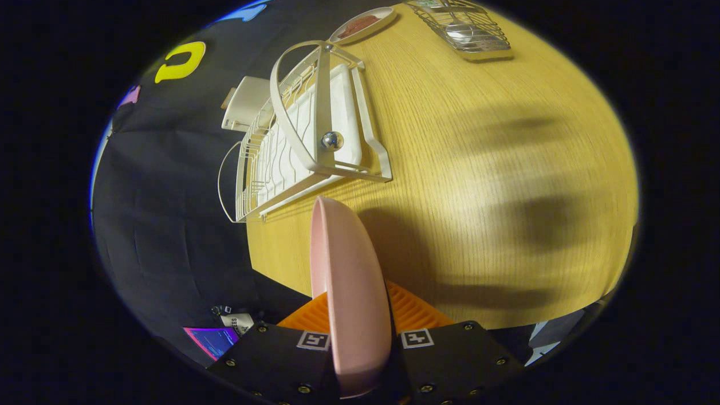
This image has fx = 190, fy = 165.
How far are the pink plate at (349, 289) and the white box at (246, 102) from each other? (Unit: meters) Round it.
0.58 metres
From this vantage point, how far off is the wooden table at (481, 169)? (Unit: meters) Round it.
0.12 metres
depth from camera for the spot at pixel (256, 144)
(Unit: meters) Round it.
0.49 metres
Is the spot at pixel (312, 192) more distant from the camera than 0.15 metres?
yes
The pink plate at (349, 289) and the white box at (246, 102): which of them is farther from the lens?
the white box
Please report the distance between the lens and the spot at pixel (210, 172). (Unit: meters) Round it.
0.78 metres
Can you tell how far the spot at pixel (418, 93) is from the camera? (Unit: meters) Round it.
0.17 metres
